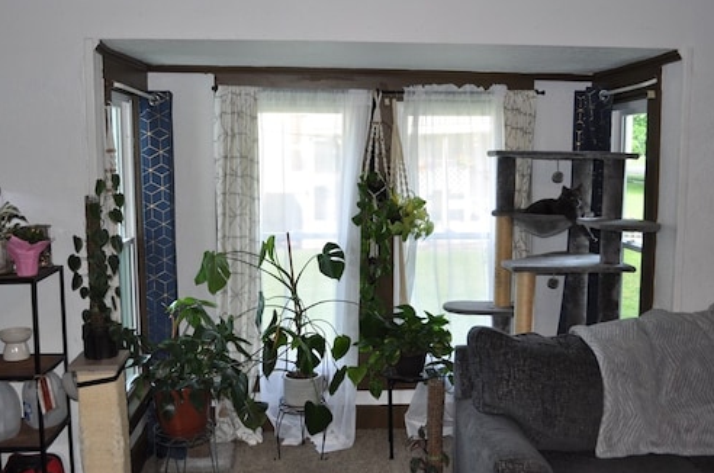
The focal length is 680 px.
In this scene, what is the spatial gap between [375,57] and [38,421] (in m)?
2.21

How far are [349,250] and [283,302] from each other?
0.49 m

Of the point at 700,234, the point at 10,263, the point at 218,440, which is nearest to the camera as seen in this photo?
the point at 10,263

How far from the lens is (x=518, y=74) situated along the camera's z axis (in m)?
3.96

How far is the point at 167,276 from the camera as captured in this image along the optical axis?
3.88 m

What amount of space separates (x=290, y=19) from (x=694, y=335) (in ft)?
7.06

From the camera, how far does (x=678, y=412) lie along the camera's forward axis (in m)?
2.73

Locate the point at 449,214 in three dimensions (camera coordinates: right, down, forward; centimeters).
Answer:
(54, -13, 398)

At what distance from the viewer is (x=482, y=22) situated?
291 cm

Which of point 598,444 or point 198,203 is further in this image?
point 198,203

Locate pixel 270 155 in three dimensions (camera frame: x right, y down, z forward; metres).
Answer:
(-0.49, -0.46, 3.89)

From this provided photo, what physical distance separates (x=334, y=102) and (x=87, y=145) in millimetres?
1471

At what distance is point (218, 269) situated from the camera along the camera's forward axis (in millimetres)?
3377

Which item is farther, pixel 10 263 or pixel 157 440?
pixel 157 440

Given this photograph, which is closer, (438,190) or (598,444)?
(598,444)

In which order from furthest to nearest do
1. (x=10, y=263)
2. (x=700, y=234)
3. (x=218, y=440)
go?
(x=218, y=440)
(x=700, y=234)
(x=10, y=263)

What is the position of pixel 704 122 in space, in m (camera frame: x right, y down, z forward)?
(1.58, -0.52, 3.08)

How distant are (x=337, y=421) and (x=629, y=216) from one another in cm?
205

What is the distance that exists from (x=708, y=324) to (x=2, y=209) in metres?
2.94

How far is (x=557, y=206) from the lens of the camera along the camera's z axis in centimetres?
347

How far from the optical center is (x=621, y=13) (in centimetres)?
296

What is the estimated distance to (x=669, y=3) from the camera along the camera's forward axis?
2.97m

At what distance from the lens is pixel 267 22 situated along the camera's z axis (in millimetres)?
2848
